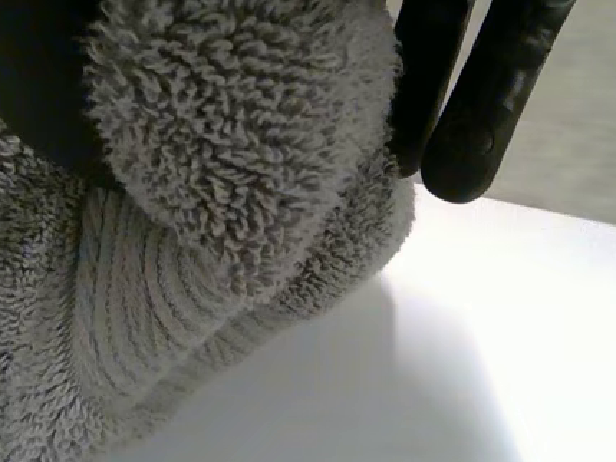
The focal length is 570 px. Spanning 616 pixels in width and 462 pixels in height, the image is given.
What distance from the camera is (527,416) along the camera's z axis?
202mm

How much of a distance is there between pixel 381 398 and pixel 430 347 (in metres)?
0.046

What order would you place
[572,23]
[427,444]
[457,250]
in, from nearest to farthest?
[427,444], [457,250], [572,23]

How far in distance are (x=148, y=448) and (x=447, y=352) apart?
127 mm

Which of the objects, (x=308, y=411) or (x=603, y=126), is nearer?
(x=308, y=411)

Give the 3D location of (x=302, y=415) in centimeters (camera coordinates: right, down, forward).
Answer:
(-0.2, 5.6, 17.9)

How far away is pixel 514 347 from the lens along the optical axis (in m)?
0.247

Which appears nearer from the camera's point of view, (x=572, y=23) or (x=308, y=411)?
(x=308, y=411)

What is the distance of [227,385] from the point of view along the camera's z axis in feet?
0.604

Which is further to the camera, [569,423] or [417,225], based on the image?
[417,225]

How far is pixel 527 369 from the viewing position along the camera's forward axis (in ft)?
0.761

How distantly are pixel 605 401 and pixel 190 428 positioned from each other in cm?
15.6

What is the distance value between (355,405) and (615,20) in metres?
0.433

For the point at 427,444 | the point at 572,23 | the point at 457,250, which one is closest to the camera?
the point at 427,444

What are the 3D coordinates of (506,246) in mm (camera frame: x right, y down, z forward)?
(133, 10, 389)

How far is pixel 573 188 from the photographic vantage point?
1.694ft

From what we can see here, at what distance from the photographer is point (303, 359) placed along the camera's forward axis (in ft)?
0.683

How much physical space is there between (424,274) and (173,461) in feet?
0.621

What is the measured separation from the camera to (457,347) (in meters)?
0.238

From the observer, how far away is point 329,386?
0.196m

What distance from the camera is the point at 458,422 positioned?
192 mm

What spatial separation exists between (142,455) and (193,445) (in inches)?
0.55

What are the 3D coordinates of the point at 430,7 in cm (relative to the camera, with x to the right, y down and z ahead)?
(2.7, -5.0, 12.4)
